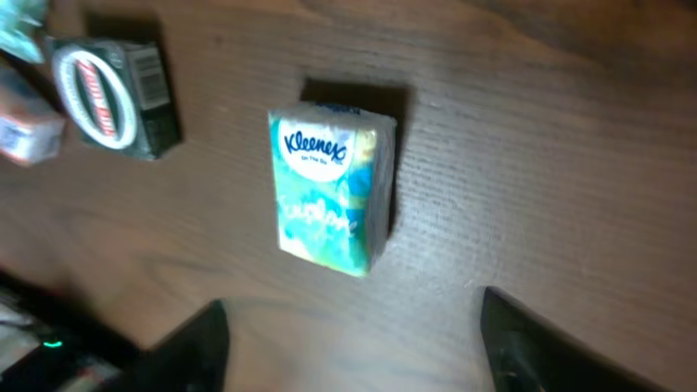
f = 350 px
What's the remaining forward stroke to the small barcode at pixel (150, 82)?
12.6 centimeters.
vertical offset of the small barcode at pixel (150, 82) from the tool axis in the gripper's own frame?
Up by 4.7 centimeters.
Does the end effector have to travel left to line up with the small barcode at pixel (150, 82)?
Yes.
